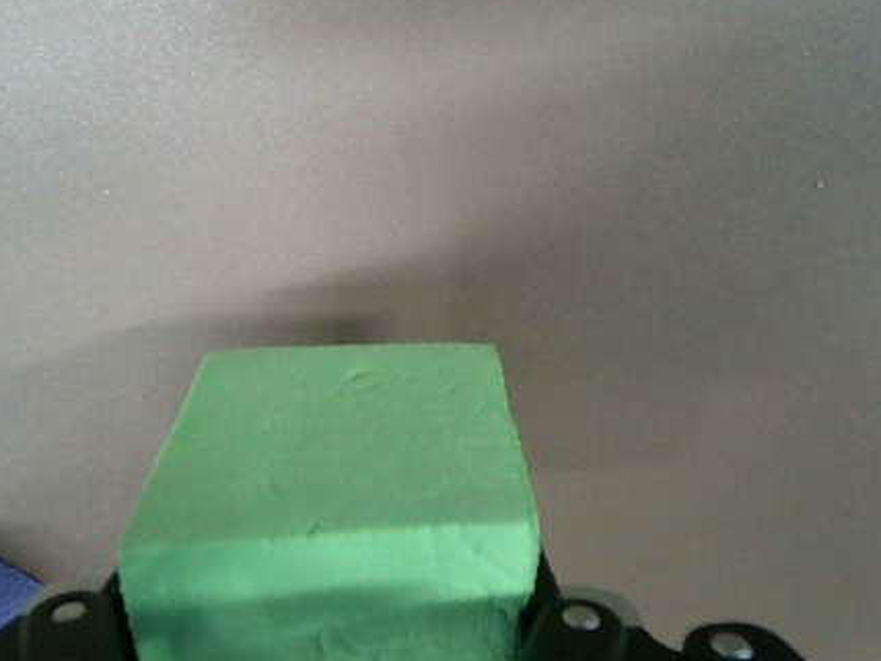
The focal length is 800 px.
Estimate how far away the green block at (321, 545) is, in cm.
11.3
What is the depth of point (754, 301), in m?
0.205
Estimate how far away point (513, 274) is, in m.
0.202
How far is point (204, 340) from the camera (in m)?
0.208
